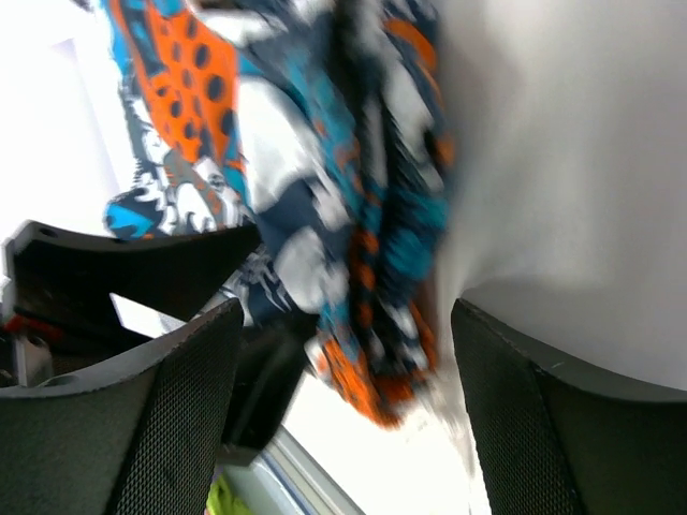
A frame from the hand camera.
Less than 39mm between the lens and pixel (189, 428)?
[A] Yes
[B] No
B
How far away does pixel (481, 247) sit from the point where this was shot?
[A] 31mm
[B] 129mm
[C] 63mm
B
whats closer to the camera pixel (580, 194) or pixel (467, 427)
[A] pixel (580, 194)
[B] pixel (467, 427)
A
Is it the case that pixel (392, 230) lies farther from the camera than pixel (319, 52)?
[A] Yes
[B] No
A
